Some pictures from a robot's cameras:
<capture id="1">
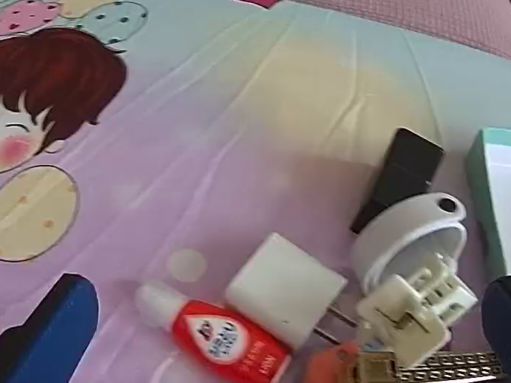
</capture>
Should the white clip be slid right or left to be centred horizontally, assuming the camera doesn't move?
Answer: left
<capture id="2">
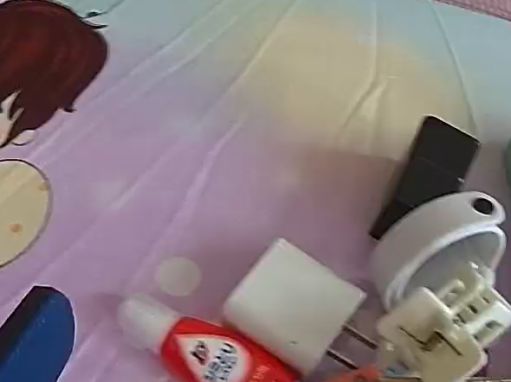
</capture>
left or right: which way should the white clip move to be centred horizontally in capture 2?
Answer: left
